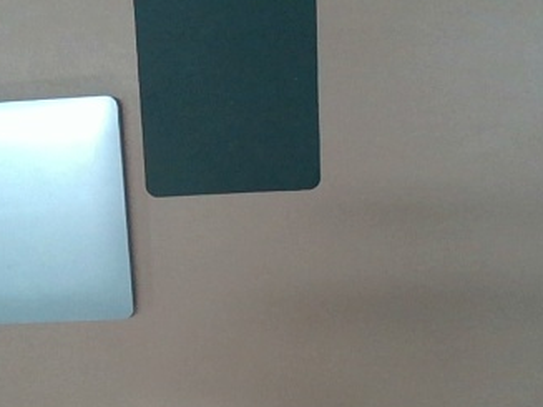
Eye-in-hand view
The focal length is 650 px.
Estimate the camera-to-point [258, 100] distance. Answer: About 60.2 cm from the camera.
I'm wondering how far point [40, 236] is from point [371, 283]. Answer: About 32.1 cm, straight-line.
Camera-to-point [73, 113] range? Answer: Depth: 58.5 cm.
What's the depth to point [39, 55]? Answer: Approximately 58.4 cm.
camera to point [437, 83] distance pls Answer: About 61.3 cm from the camera.
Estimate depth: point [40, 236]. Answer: Estimated at 59.7 cm.
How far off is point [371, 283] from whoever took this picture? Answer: I'd estimate 63.2 cm.
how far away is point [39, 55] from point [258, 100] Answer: They're about 20.6 cm apart.
